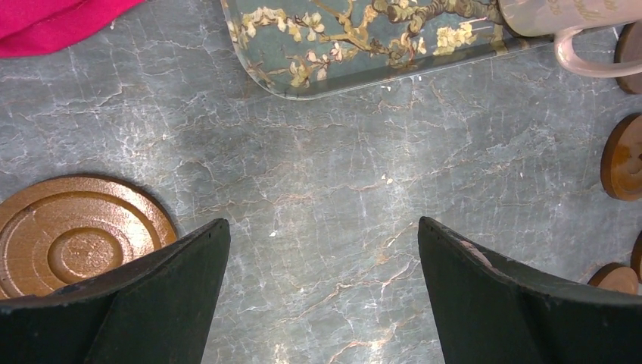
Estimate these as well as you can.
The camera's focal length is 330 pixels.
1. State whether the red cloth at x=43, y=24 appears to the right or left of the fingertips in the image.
left
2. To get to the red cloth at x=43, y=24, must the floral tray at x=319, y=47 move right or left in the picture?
left
